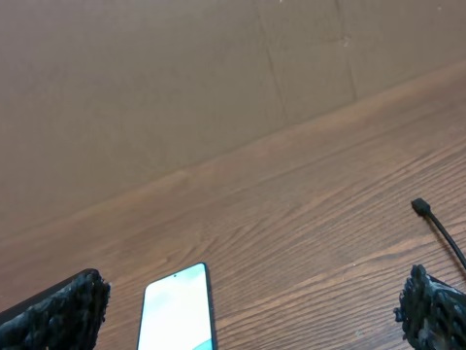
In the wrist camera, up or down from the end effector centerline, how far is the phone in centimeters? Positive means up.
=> -18.7
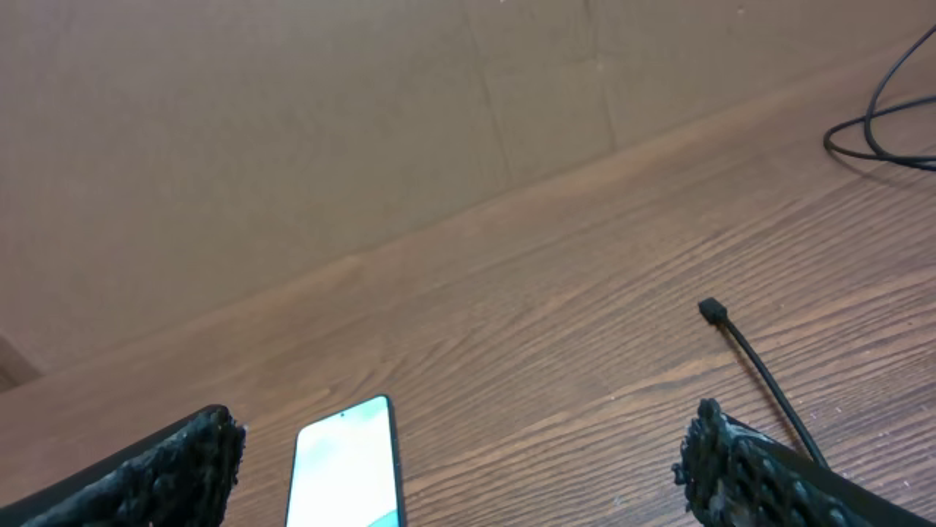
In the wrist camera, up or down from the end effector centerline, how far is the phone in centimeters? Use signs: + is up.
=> -18.6
